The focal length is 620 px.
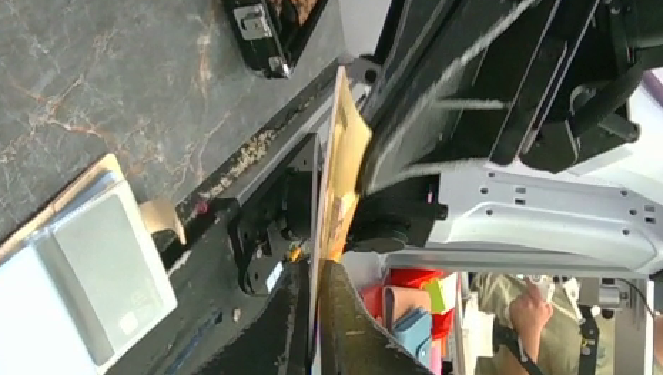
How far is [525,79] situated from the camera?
225 millimetres

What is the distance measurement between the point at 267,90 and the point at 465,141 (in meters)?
0.35

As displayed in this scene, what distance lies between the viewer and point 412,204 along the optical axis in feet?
1.65

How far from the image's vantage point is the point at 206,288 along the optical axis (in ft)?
1.50

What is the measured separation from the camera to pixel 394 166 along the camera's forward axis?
0.19 meters

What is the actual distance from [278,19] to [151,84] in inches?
5.36

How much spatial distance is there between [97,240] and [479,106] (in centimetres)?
21.8

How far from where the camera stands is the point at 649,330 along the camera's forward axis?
101.5 cm

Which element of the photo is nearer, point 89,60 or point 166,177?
point 89,60

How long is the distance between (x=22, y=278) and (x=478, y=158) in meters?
0.22

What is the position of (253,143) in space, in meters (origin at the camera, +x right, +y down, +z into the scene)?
(-0.068, -0.038, 0.536)

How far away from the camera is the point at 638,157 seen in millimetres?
379

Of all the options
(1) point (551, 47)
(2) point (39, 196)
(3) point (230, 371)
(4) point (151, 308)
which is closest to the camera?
(3) point (230, 371)

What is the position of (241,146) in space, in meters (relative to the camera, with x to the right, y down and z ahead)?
(-0.075, -0.034, 0.517)

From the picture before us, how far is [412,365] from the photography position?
0.09 meters

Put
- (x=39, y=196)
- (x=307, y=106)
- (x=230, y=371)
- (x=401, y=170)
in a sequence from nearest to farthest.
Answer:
(x=230, y=371) < (x=401, y=170) < (x=39, y=196) < (x=307, y=106)

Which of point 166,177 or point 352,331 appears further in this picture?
point 166,177

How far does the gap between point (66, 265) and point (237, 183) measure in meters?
0.21

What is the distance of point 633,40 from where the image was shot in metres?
0.28

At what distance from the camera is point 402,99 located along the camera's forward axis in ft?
0.60

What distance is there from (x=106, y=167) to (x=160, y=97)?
75mm

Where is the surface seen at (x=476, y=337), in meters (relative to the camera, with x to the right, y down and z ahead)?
(0.358, 0.370, 1.523)

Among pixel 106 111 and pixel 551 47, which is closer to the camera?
pixel 551 47
